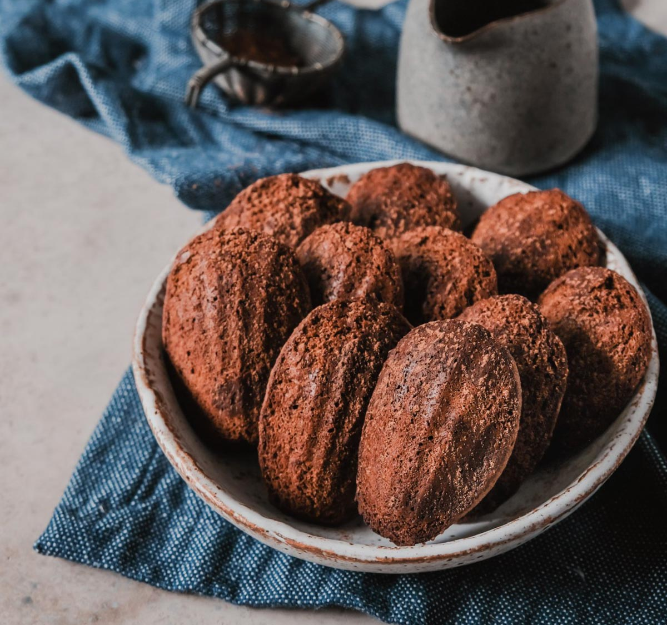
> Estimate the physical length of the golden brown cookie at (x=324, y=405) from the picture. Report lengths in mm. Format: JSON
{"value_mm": 74}
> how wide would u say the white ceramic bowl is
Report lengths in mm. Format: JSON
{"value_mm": 163}
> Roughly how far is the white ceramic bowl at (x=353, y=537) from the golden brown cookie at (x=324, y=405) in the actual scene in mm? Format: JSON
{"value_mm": 50}
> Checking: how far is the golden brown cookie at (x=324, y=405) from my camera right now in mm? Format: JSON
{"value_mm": 412}
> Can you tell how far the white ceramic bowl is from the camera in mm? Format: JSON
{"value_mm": 428}
